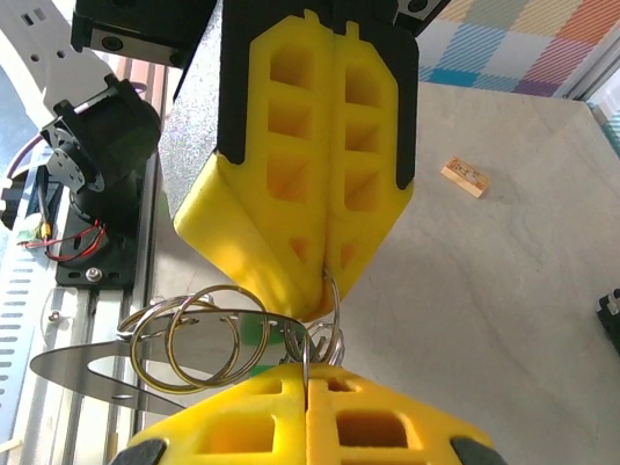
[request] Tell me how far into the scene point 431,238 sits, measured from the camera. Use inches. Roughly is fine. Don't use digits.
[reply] Twenty-two inches.
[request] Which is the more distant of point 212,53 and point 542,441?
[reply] Point 542,441.
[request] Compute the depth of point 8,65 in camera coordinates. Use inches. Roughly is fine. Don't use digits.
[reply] Thirteen inches.
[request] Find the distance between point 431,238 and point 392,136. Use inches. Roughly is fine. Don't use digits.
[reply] Nineteen inches.
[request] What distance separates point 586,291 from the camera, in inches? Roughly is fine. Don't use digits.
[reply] Twenty-three inches.
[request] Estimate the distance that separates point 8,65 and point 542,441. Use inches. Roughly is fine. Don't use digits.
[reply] Twenty-three inches.
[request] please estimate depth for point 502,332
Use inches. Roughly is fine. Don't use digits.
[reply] Twenty inches.
